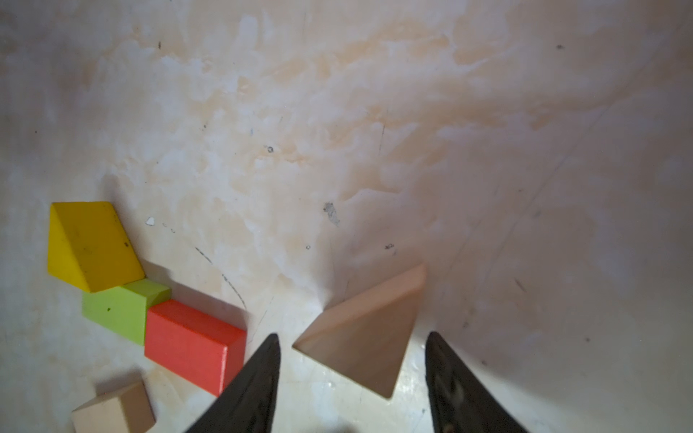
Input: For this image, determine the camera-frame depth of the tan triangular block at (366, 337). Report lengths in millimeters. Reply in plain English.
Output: Close to 84 mm.
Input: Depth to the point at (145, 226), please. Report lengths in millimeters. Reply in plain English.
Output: The depth is 161 mm.
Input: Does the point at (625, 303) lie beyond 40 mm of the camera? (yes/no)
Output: Yes.
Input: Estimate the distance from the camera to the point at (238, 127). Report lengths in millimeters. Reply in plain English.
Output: Depth: 135 mm.
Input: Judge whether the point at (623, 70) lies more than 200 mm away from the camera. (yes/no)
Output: No.
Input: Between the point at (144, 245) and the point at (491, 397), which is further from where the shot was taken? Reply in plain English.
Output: The point at (144, 245) sits farther back.
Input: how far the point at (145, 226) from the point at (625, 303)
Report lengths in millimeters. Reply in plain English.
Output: Estimated: 246 mm.
